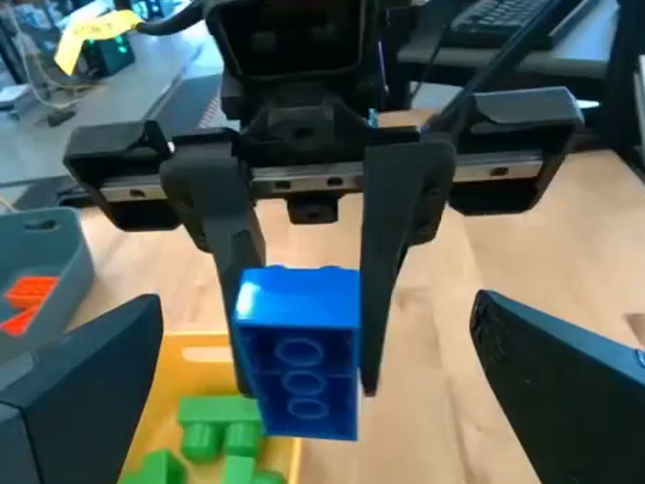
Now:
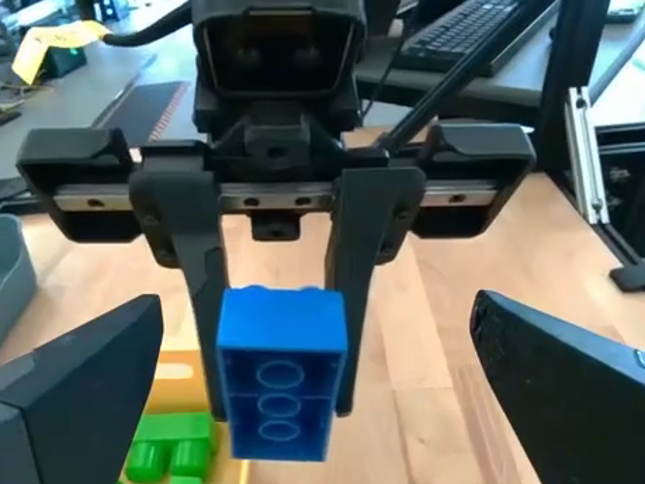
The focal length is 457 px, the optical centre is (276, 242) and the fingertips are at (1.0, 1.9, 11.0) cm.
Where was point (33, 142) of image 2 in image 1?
[75, 138]
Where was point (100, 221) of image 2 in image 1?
[144, 210]
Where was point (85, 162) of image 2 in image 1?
[123, 155]
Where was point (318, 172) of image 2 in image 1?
[349, 152]
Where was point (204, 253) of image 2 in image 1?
[231, 237]
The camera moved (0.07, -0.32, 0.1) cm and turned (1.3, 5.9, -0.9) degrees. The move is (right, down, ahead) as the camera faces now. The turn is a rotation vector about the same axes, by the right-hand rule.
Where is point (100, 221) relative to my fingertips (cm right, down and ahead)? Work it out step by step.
Same point in image 1: (144, 210)
Lens distortion: small
Without the rotation = (144, 210) rotated by (-1.3, -5.9, 0.9) degrees = (92, 217)
Shift in x = 92 - 100 = -8 px, too small to triangulate
Estimated depth ~ 18.6 cm
Right of the camera = (x - centre x) * depth / focal length = (100 - 276) * 18.6 / 457 = -7.2 cm
Down from the camera = (y - centre y) * depth / focal length = (221 - 242) * 18.6 / 457 = -0.9 cm
From the fingertips = (right, down, depth) - fingertips = (-7.2, -0.9, 18.6) - (1.0, 1.9, 11.0) = (-8.2, -2.8, 7.6) cm
If I closed now, would that point be between the fingertips? no
